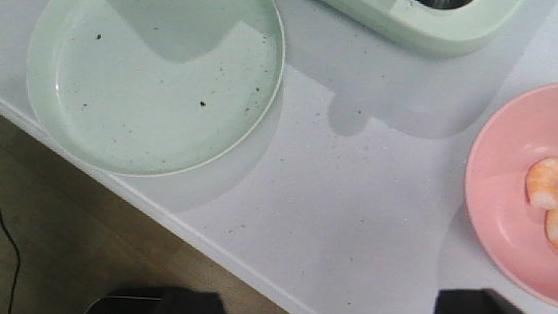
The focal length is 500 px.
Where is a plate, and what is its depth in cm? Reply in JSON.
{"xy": [154, 62], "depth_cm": 37.7}
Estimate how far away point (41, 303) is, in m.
1.140
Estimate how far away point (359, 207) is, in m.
0.348
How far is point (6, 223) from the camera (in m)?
1.186
